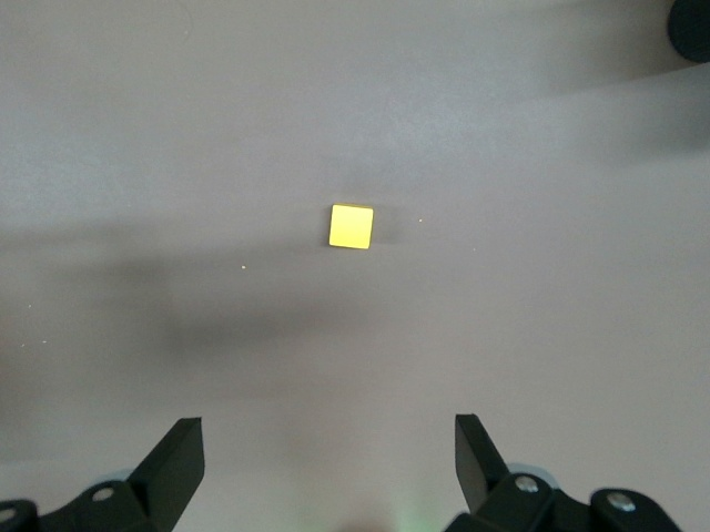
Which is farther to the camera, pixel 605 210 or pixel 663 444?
pixel 663 444

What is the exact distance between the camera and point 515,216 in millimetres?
562

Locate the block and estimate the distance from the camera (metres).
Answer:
(352, 226), 0.520 metres

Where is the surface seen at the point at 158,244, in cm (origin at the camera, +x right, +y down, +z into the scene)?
(-27.0, -3.2, 57.8)

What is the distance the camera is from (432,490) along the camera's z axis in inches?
25.65

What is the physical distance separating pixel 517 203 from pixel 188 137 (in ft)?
1.42

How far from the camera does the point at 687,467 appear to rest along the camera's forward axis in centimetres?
63.5

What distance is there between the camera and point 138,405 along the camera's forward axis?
63.0 centimetres

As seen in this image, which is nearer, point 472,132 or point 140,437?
point 472,132

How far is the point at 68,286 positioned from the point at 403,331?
47.1cm

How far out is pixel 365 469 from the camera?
646mm

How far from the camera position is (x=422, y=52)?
1.711 ft

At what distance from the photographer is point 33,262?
586mm

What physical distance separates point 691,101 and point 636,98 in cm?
6.8

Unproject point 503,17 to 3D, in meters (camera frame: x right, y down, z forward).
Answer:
(0.175, -0.302, 0.511)

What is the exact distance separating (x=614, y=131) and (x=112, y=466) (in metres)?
0.85

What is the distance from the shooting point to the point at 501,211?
56.0cm
